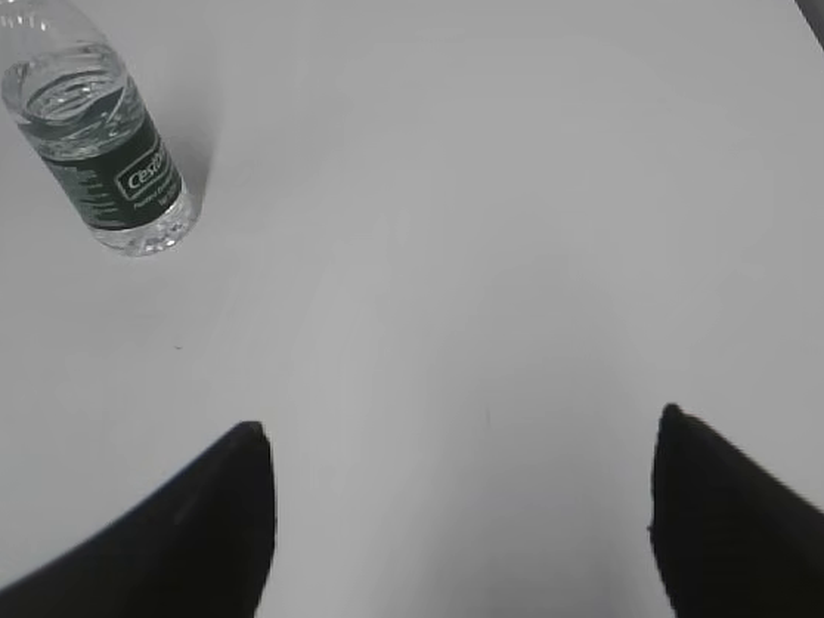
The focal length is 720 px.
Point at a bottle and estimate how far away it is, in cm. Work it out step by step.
Location: (96, 142)
Edge pixels: (29, 141), (134, 87)
Apparent size = √((134 - 29)² + (141 - 87)²) = 118 px
Physical size ≈ 5.7 cm
Depth = focal length · physical size / apparent size = 720 · 5.7 / 118 = 34.8 cm
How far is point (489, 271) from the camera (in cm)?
42.0
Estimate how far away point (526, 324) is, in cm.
39.8
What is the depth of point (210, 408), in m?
0.374
